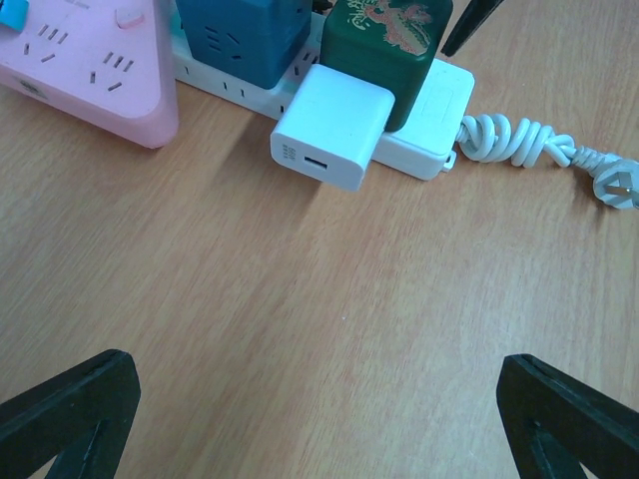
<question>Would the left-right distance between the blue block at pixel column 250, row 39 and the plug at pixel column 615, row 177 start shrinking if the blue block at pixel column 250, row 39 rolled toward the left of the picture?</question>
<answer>no</answer>
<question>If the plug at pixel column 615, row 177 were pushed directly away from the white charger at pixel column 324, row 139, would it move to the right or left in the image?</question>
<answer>right</answer>
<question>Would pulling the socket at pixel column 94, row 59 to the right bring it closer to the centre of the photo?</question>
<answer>yes</answer>
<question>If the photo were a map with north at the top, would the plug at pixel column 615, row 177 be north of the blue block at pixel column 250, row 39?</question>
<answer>no</answer>
